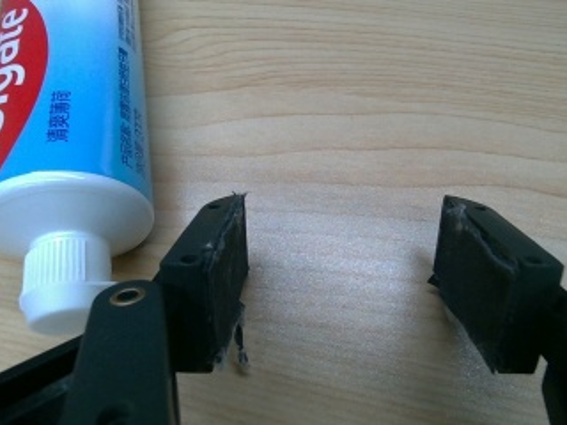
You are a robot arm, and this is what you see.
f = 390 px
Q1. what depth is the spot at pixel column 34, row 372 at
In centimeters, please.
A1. 6.4 centimetres.

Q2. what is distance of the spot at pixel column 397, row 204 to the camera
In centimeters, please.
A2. 11.7 centimetres.

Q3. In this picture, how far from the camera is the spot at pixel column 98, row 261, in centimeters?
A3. 8.7 centimetres.

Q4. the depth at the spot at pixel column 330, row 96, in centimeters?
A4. 14.0 centimetres.

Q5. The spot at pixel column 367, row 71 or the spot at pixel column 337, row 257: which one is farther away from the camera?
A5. The spot at pixel column 367, row 71.

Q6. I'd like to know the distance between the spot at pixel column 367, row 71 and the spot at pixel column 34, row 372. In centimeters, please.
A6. 13.6 centimetres.

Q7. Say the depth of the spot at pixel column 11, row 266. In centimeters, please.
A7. 11.4 centimetres.

